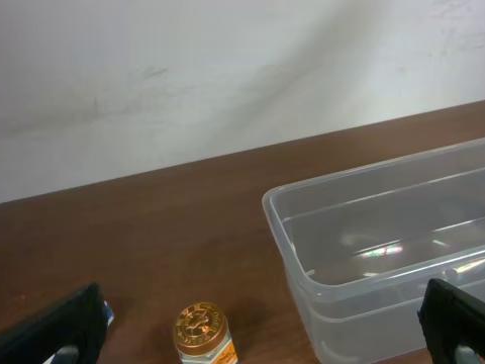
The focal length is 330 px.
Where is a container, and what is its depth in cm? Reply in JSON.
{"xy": [367, 184], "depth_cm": 31.3}
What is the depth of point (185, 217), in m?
0.461
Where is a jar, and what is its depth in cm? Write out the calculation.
Pixel: (203, 332)
Edges: (174, 345), (229, 329)
Apparent span = sqrt((229 - 174)**2 + (345 - 329)**2) = 57 px
True span ~ 4.0 cm
Depth = focal length * true span / apparent span = 330 * 4.0 / 57 = 23.2 cm
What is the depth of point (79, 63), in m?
0.515
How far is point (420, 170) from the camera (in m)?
0.320
